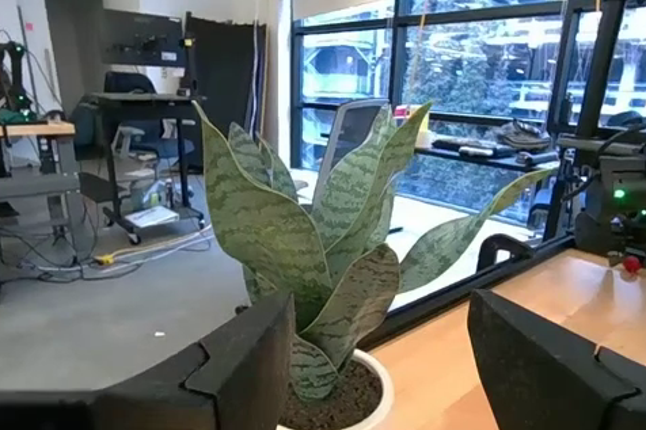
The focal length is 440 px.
[request] What's the spacing between the jaw tips and the potted spiky plant near (x=315, y=273), in centimetres?
[reply] roughly 10.3cm
